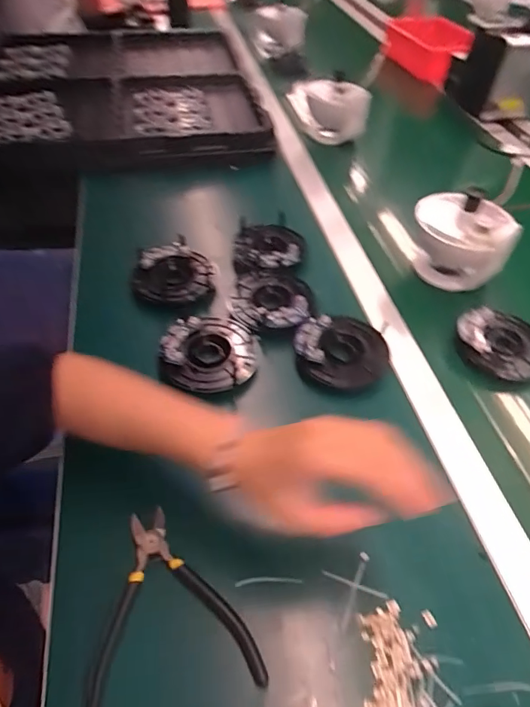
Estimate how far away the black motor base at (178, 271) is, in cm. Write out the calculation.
Opposite edges: (131, 274), (215, 274)
True size ≈ 10.3 cm
Apparent size = 215 − 131 = 84 px
Focal length ≈ 450 px
Depth = focal length × true size ÷ apparent size = 450 × 10.3 ÷ 84 = 55.2 cm
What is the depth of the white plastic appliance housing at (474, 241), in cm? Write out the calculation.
Opposite edges: (417, 233), (522, 233)
True size ≈ 13.5 cm
Apparent size = 522 − 417 = 105 px
Depth = focal length × true size ÷ apparent size = 450 × 13.5 ÷ 105 = 57.9 cm
